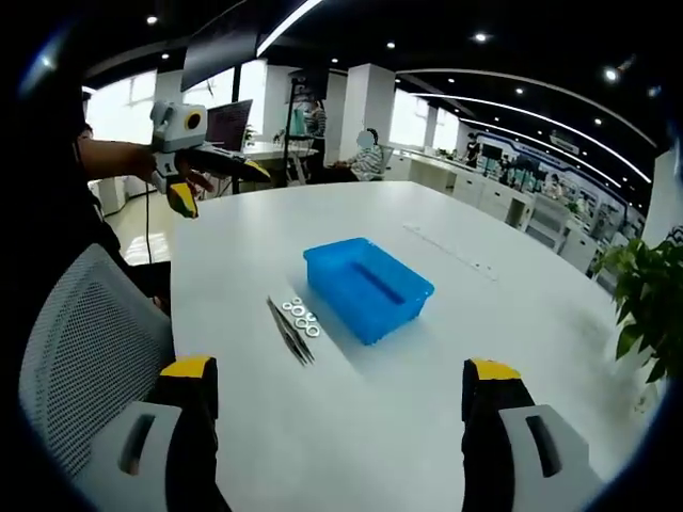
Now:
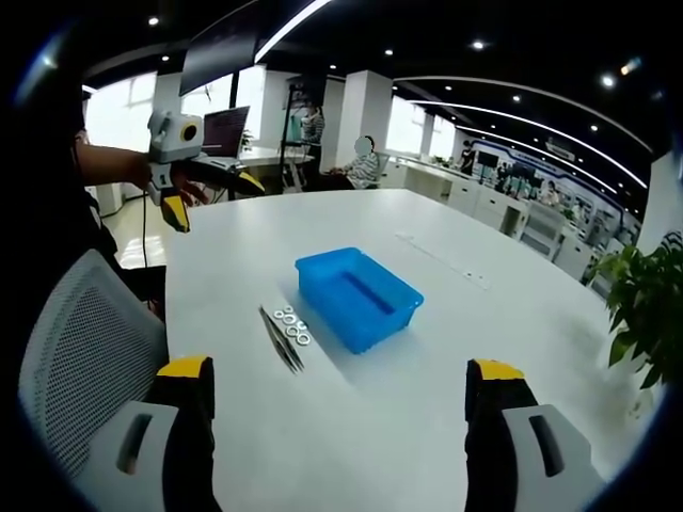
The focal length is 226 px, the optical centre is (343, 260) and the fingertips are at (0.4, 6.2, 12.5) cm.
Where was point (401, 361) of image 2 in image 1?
[412, 351]
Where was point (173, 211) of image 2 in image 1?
[180, 197]
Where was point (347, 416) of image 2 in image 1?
[358, 408]
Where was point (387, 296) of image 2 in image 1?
[397, 286]
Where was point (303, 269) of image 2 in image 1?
[312, 259]
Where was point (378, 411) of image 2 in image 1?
[389, 402]
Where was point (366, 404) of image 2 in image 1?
[377, 396]
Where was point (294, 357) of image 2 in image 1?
[304, 349]
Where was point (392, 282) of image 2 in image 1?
[402, 272]
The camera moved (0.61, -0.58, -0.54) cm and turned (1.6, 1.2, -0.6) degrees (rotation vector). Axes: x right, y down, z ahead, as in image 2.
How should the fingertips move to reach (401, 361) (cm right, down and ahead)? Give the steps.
Match in image 1: (412, 351)
Lens distortion: small
Without the rotation = (412, 351) rotated by (-1.6, -1.2, 0.6) degrees = (407, 359)
Shift in x = 407 - 401 = 6 px, too small to triangulate
Depth by eye ≈ 26.7 cm
Right of the camera ≈ 7.6 cm
Down from the camera ≈ 13.1 cm
From the fingertips = (right, down, depth) - fingertips = (7.6, 13.1, 26.7) - (0.4, 6.2, 12.5) = (7.2, 6.9, 14.2) cm
Between the fingers? no
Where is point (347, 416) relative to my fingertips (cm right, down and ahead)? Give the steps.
Match in image 1: (358, 408)
Lens distortion: too large to triangulate
Depth by eye ≈ 19.5 cm
Right of the camera ≈ 0.4 cm
Down from the camera ≈ 16.3 cm
From the fingertips = (right, down, depth) - fingertips = (0.4, 16.3, 19.5) - (0.4, 6.2, 12.5) = (0.0, 10.1, 7.0) cm
Between the fingers? no
